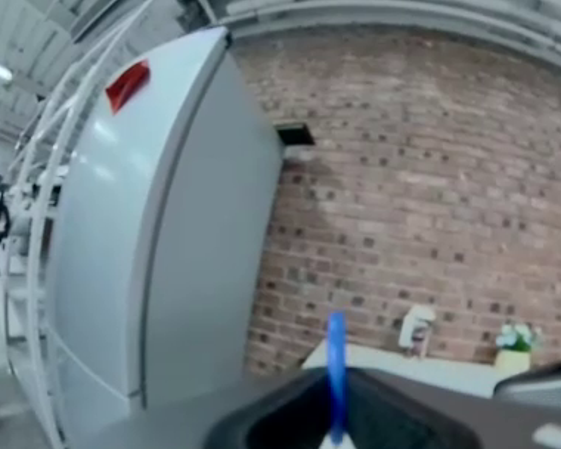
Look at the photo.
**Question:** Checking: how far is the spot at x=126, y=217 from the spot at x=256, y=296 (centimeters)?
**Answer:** I get 62.1 cm.

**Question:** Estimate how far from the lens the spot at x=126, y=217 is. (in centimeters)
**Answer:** It's roughly 42.0 cm from the lens.

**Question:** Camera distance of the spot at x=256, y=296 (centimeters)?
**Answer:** The spot at x=256, y=296 sits about 91.6 cm away.

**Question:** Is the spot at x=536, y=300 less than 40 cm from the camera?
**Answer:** no

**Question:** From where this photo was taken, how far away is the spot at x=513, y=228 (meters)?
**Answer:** About 0.581 m.

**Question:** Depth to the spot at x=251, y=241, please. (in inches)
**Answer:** The depth is 31.4 in.

